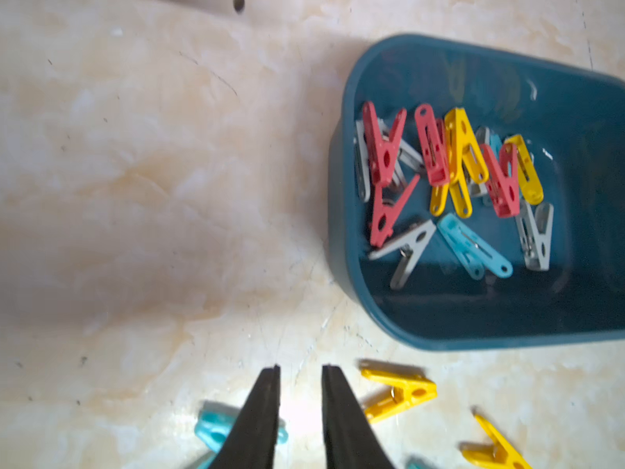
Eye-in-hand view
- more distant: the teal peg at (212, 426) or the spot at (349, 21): The spot at (349, 21)
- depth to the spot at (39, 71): 16 centimeters
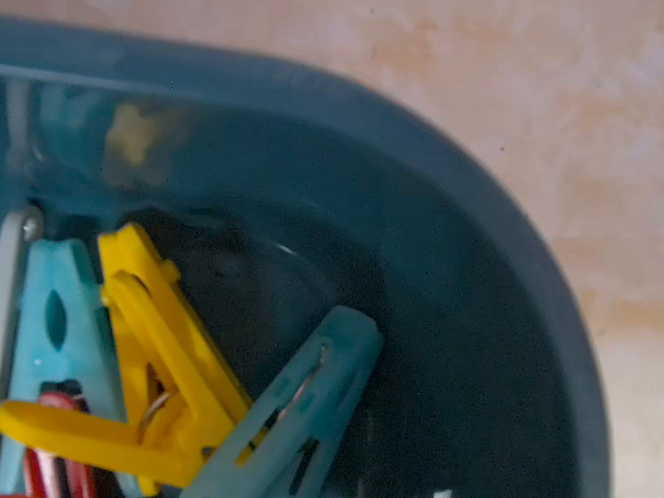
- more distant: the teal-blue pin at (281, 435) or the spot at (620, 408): The spot at (620, 408)
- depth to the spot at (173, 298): 10 centimeters
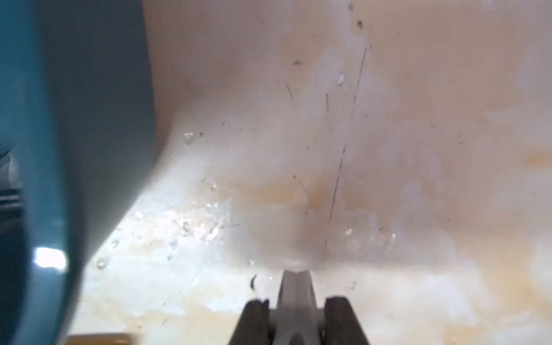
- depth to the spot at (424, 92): 10 centimeters
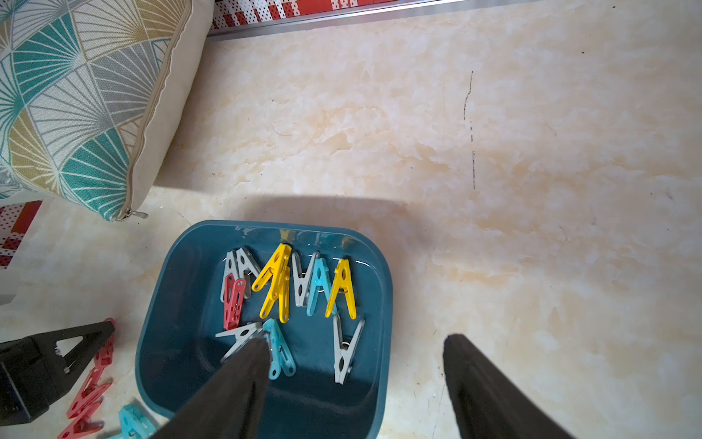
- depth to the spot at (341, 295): 26 centimeters
